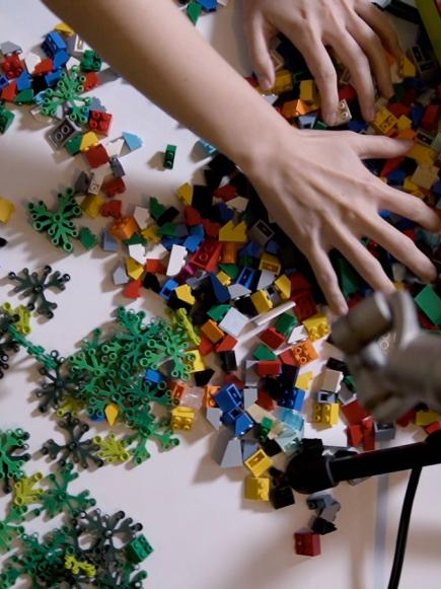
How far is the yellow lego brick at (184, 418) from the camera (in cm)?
67.7
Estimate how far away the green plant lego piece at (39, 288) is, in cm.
69.1
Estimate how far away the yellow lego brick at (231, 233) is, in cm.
70.8
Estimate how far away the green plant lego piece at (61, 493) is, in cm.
66.7
